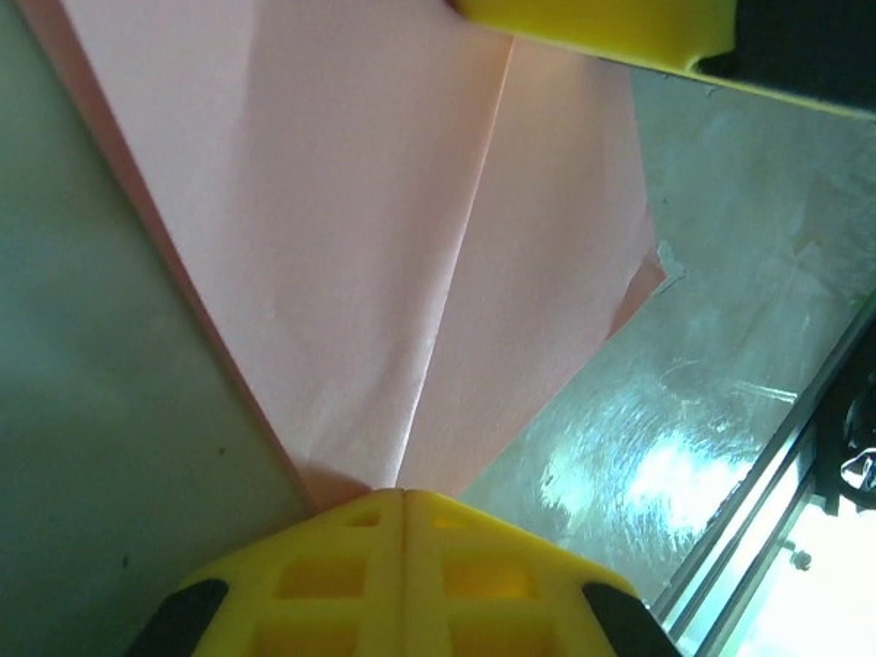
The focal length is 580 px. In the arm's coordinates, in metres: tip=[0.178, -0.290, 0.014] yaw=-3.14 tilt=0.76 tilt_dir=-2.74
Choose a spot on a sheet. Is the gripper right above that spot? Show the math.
Sheet: at (367, 219)
Going straight down, the gripper lands at: (392, 513)
Gap right in the picture ≈ -0.006 m
Gap up in the picture ≈ 0.048 m
Picture right, in the arm's axes = (cos(yaw), sin(yaw)) = (cos(-3.14), sin(-3.14)) = (-1.000, -0.002)
Picture up, in the arm's axes = (-sin(yaw), cos(yaw)) = (0.002, -1.000)
Move = gap right × picture right + gap up × picture up = -0.006 × (-1.000, -0.002) + 0.048 × (0.002, -1.000) = (0.006, -0.048) m
Target = tip + move = (0.178, -0.290) + (0.006, -0.048) = (0.184, -0.338) m
Distance to move = √(0.006² + (-0.048)²) = 0.048 m
Lined up (within 0.02 m)? 0.048 ≥ 0.02, so no
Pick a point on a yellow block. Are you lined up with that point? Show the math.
Yellow block: at (600, 0)
Going straight down, the gripper lands at: (392, 513)
Gap right in the picture ≈ 0.008 m
Gap up in the picture ≈ 0.074 m
Picture right, in the arm's axes = (cos(yaw), sin(yaw)) = (cos(-3.14), sin(-3.14)) = (-1.000, -0.002)
Picture up, in the arm's axes = (-sin(yaw), cos(yaw)) = (0.002, -1.000)
Move = gap right × picture right + gap up × picture up = 0.008 × (-1.000, -0.002) + 0.074 × (0.002, -1.000) = (-0.008, -0.074) m
Target = tip + move = (0.178, -0.290) + (-0.008, -0.074) = (0.170, -0.364) m
Distance to move = √((-0.008)² + (-0.074)²) = 0.074 m
Lined up (within 0.02 m)? 0.074 ≥ 0.02, so no
